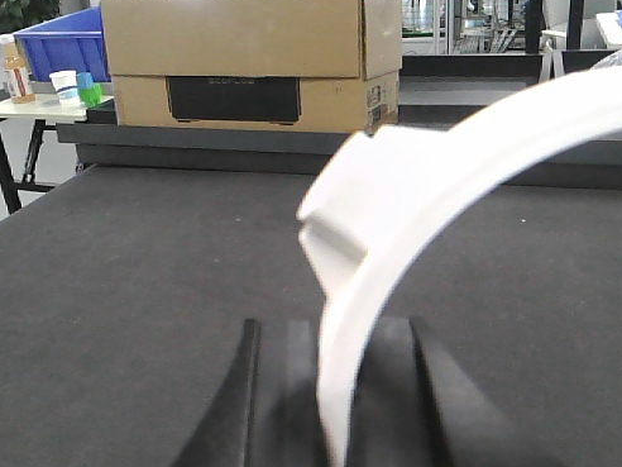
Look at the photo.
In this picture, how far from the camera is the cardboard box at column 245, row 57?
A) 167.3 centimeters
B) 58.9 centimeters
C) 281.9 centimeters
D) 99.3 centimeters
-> D
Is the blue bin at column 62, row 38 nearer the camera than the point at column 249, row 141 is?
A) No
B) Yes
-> A
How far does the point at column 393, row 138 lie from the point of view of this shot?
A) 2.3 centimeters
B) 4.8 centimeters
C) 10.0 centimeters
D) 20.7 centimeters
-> C
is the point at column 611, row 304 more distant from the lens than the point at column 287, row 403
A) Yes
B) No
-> A
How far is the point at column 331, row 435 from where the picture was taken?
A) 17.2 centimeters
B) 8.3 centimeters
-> B
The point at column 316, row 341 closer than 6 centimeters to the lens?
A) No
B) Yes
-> A
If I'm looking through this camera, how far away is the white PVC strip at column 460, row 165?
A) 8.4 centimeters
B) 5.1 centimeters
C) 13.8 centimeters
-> A
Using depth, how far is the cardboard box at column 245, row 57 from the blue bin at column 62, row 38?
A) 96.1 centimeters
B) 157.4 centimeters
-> A
